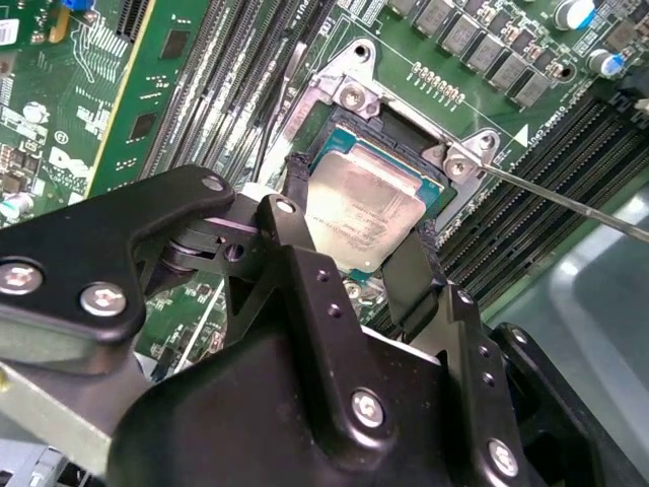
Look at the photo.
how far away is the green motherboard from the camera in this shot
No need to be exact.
15 centimetres.

